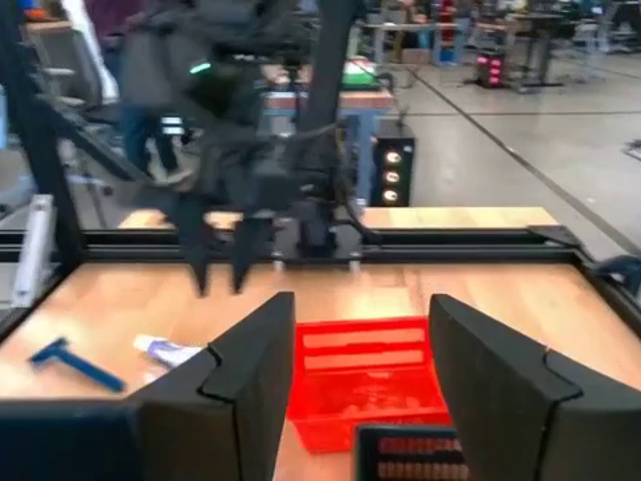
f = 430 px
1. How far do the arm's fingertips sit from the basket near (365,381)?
336 millimetres away.
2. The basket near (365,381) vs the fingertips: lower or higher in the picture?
In the picture, the basket near (365,381) appears lower than the fingertips.
